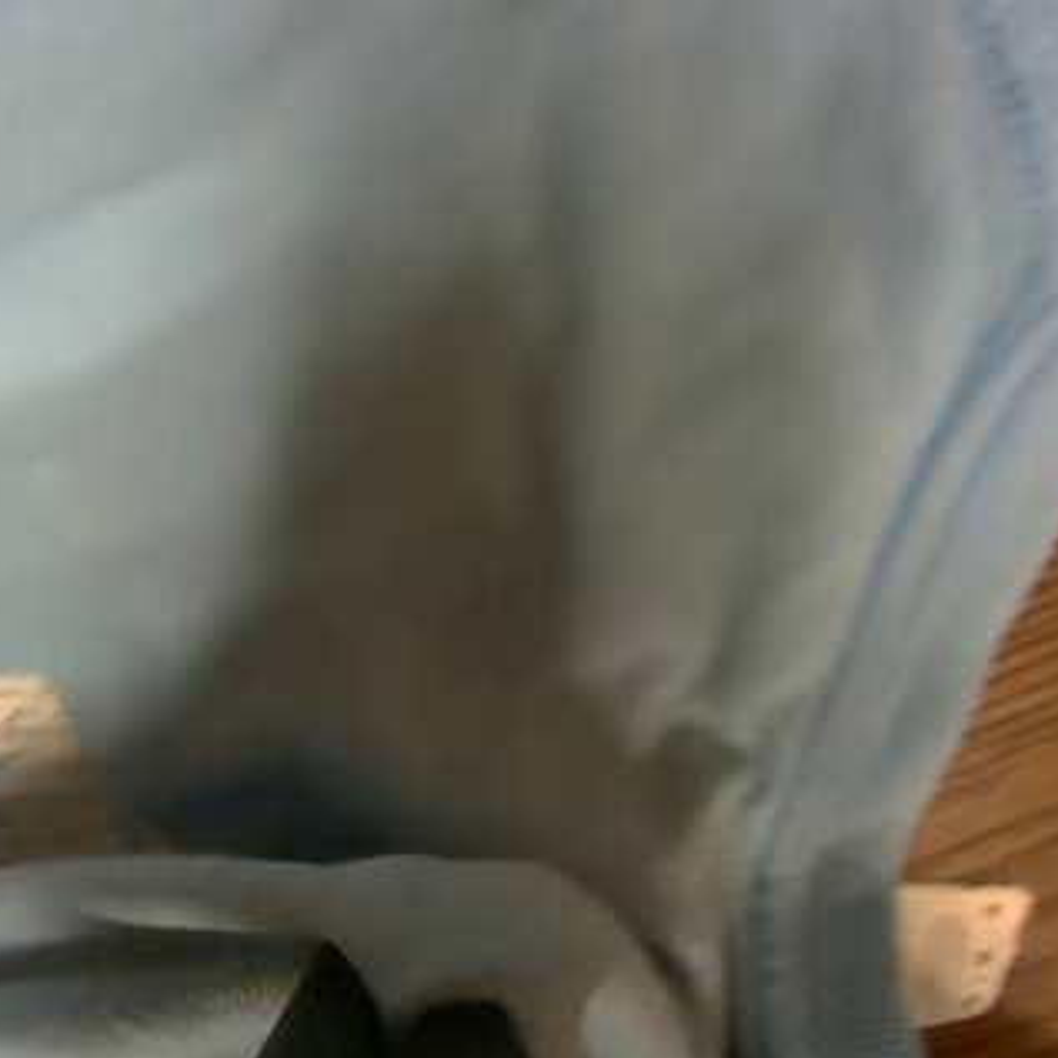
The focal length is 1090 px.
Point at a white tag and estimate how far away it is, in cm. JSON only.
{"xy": [959, 922], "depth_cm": 17.2}
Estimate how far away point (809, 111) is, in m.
0.129
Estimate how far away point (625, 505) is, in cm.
14.8
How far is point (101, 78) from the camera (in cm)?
13.1
